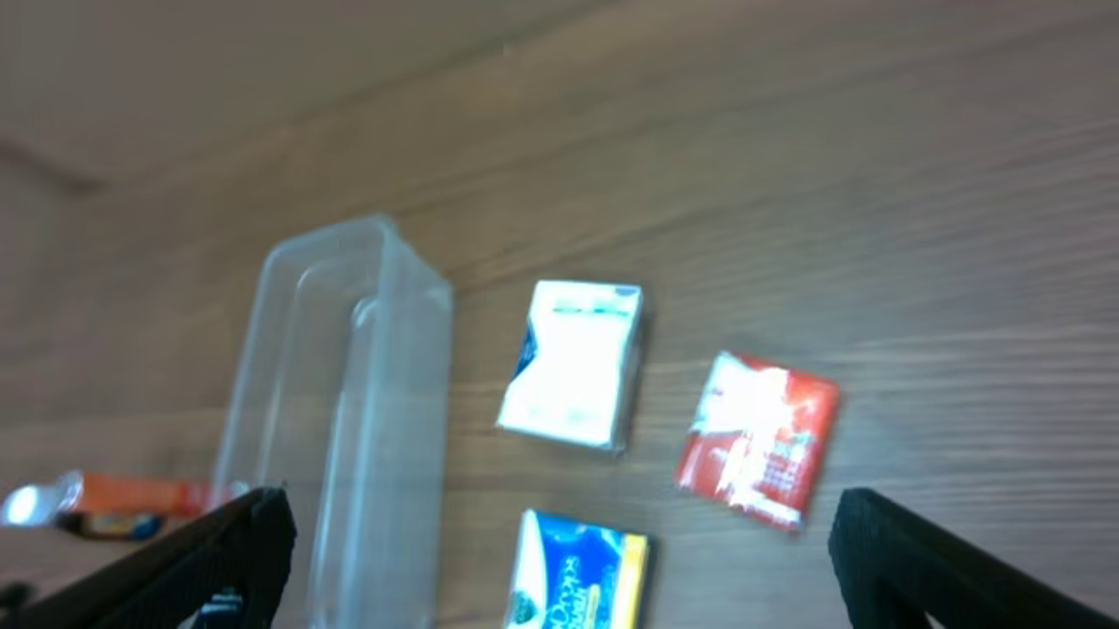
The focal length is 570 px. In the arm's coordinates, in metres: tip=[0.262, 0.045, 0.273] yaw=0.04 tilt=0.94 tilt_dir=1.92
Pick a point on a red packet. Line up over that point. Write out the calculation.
Red packet: at (759, 430)
Where the gripper would land: (738, 569)
Offset right in the picture ≈ 0.025 m
Offset up in the picture ≈ 0.073 m
Picture right, in the arm's axes = (cos(yaw), sin(yaw)) = (cos(0.04), sin(0.04)) = (0.999, 0.040)
Picture up, in the arm's axes = (-sin(yaw), cos(yaw)) = (-0.040, 0.999)
Move = offset right · picture right + offset up · picture up = 0.025 · (0.999, 0.040) + 0.073 · (-0.040, 0.999) = (0.022, 0.074) m
Target = tip + move = (0.262, 0.045) + (0.022, 0.074) = (0.284, 0.119) m
Distance to move = √(0.022² + 0.074²) = 0.077 m
Lined up before moving (within 0.02 m)? 0.077 ≥ 0.02, so no
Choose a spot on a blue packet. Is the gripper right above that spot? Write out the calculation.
Blue packet: at (581, 565)
Where the gripper would land: (738, 569)
Offset right in the picture ≈ -0.088 m
Offset up in the picture ≈ 0.002 m
Picture right, in the arm's axes = (cos(yaw), sin(yaw)) = (cos(0.04), sin(0.04)) = (0.999, 0.040)
Picture up, in the arm's axes = (-sin(yaw), cos(yaw)) = (-0.040, 0.999)
Move = offset right · picture right + offset up · picture up = -0.088 · (0.999, 0.040) + 0.002 · (-0.040, 0.999) = (-0.088, -0.002) m
Target = tip + move = (0.262, 0.045) + (-0.088, -0.002) = (0.174, 0.043) m
Distance to move = √((-0.088)² + (-0.002)²) = 0.088 m
Lined up (within 0.02 m)? 0.088 ≥ 0.02, so no
